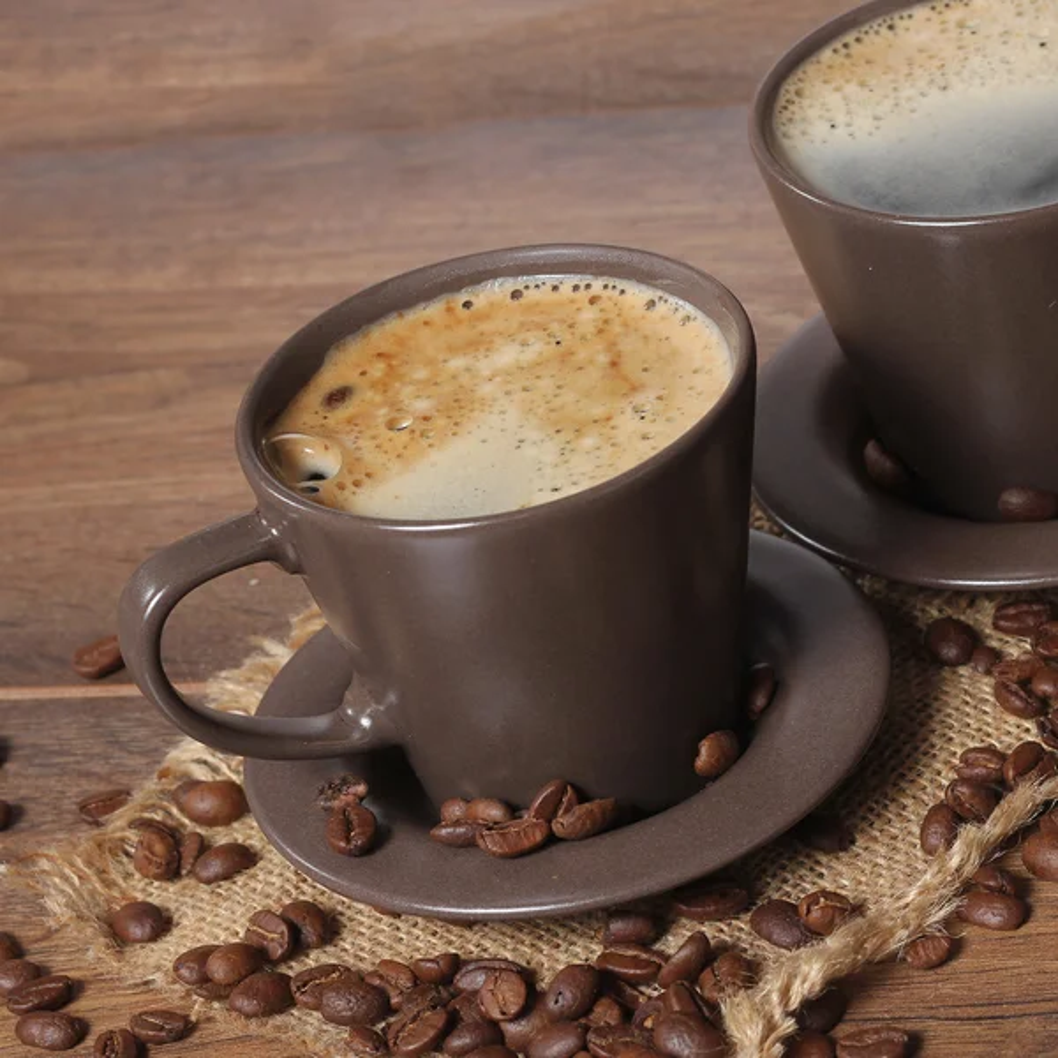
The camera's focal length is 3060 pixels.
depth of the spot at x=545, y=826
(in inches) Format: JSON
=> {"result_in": 19.1}
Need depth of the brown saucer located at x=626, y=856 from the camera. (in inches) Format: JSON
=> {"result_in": 18.8}
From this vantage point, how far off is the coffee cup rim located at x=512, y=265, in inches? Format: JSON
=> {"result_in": 20.4}
